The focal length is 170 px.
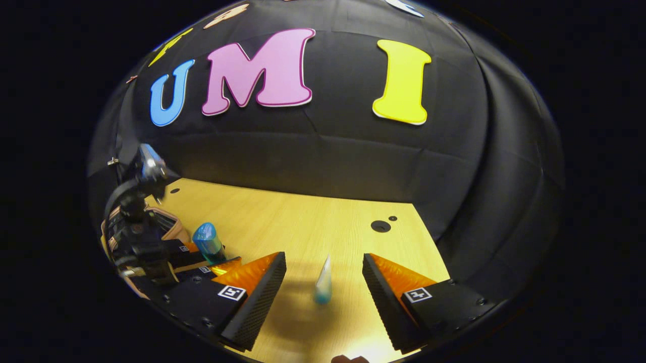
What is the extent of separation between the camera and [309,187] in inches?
20.53

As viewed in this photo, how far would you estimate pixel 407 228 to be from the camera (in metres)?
0.388

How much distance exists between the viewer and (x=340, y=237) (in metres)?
0.364

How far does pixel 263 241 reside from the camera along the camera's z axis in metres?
0.337

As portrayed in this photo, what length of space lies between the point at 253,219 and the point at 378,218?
352 mm

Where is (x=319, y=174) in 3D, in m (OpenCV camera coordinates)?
(-0.013, -0.037, 0.485)

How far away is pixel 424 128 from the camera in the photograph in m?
0.365

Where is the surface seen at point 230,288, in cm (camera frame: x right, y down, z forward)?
(-5.5, 6.8, 6.4)

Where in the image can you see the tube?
[323, 280]

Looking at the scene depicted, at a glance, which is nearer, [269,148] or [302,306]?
[302,306]

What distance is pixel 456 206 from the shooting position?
1.602ft

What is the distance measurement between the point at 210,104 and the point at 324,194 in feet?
1.679

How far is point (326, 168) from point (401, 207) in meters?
0.285

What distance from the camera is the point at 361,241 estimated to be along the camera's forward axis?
0.351m

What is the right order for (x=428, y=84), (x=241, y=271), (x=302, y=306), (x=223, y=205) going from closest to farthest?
(x=241, y=271) → (x=302, y=306) → (x=428, y=84) → (x=223, y=205)

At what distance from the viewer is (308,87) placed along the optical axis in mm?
335

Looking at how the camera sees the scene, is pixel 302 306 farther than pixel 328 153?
No

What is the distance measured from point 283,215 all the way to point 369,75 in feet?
1.605
